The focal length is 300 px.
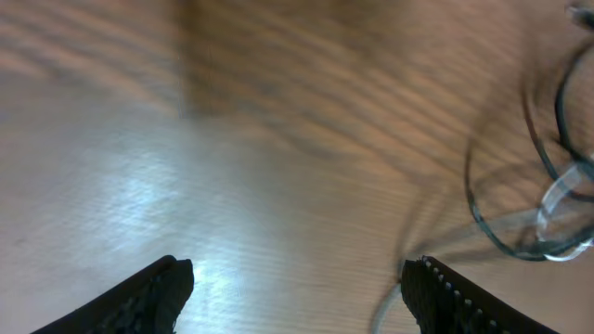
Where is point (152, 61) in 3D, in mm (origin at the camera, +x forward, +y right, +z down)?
(157, -77, -55)

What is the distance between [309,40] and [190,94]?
0.074 metres

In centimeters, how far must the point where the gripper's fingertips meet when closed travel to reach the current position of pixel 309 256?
13.2

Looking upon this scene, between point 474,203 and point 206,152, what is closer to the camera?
point 206,152

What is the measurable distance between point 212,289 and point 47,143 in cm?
13.2

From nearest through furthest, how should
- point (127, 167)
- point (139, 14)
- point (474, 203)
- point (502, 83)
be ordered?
1. point (139, 14)
2. point (127, 167)
3. point (502, 83)
4. point (474, 203)

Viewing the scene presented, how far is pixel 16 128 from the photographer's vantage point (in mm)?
150

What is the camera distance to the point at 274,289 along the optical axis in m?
0.224

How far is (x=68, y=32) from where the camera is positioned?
0.471 ft

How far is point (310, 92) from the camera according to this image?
18.4 cm

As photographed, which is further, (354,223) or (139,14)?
(354,223)

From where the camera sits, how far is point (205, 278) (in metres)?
0.205

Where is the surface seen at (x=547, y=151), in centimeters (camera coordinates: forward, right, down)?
(25.5, 21.2, -1.4)

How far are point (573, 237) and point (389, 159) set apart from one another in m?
0.245

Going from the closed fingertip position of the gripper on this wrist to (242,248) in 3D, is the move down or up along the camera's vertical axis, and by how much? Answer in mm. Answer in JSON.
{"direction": "down", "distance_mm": 21}

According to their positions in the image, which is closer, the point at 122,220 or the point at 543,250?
the point at 122,220

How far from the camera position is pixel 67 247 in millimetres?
175

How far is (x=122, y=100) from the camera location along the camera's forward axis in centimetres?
15.9

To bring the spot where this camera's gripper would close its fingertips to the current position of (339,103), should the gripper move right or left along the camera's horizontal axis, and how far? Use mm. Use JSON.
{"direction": "right", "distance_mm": 26}

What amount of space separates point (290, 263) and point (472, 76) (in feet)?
0.610

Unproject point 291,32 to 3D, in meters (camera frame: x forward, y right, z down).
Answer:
(0.170, -0.004, -0.076)

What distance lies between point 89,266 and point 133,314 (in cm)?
14.5

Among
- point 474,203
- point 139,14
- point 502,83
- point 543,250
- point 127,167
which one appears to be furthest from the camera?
point 543,250

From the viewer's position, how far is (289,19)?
16.8cm

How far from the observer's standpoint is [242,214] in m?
0.198

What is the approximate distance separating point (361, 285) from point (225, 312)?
10.8 centimetres

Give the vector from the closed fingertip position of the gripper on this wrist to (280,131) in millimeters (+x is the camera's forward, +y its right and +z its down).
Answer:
(92, -10, -56)
